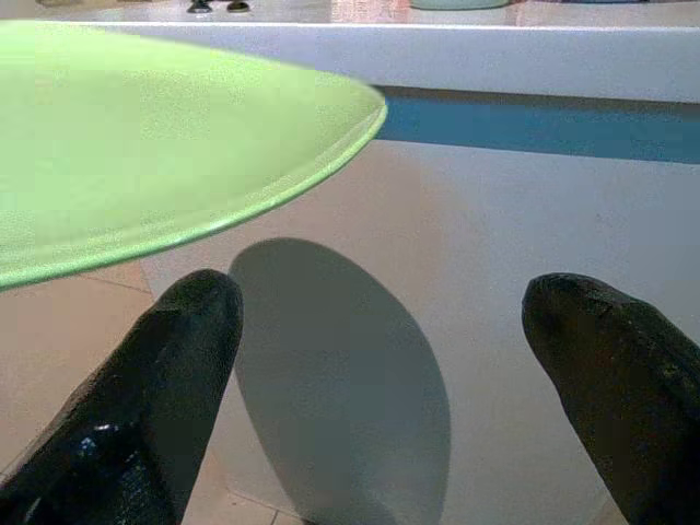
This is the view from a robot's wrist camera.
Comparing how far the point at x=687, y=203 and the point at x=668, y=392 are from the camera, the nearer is the point at x=668, y=392.
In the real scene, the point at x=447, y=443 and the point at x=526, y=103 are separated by 0.39 m, point to point.
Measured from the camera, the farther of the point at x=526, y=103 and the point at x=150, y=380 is the point at x=526, y=103.
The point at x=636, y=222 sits 0.29 m from the camera.
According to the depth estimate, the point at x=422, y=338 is 0.42 m from the camera.
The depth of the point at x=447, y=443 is 0.51 m.
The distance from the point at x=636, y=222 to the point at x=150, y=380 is 0.32 m.
